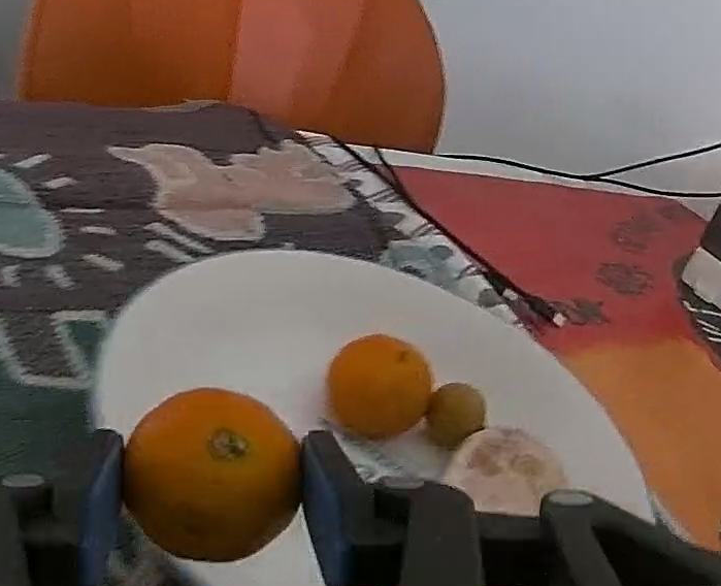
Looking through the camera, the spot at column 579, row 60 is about 99.2 centimetres away.
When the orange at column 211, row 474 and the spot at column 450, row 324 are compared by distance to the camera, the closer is the orange at column 211, row 474.
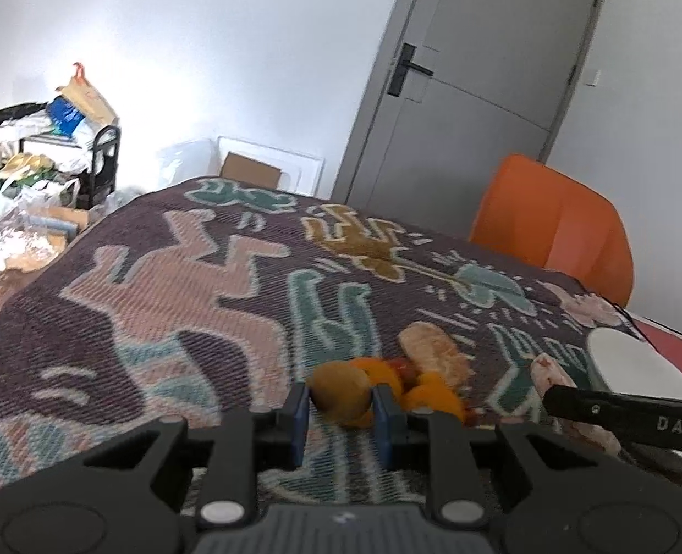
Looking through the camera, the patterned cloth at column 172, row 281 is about 28.5 centimetres away.
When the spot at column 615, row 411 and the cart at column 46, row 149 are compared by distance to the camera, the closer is the spot at column 615, row 411.
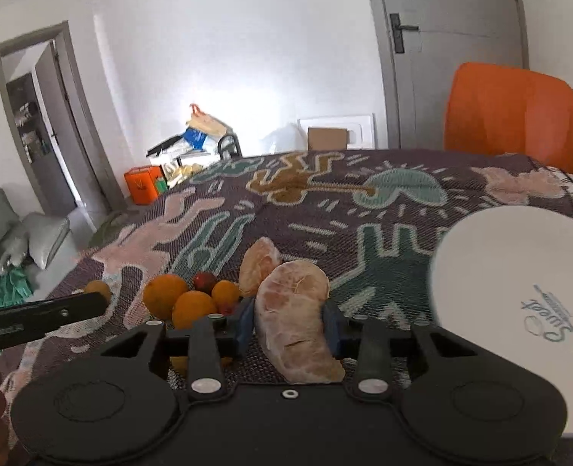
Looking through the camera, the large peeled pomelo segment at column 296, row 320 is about 11.3 centimetres away.
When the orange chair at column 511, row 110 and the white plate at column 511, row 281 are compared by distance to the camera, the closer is the white plate.
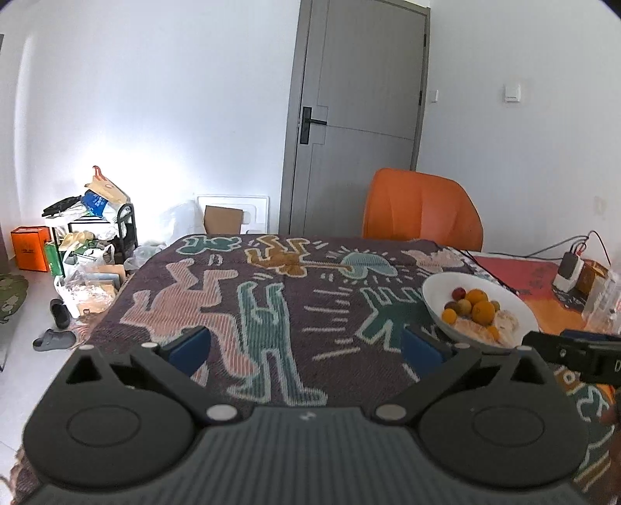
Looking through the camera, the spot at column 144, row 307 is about 34.9 centimetres away.
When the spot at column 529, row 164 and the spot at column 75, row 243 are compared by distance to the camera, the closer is the spot at column 529, row 164.
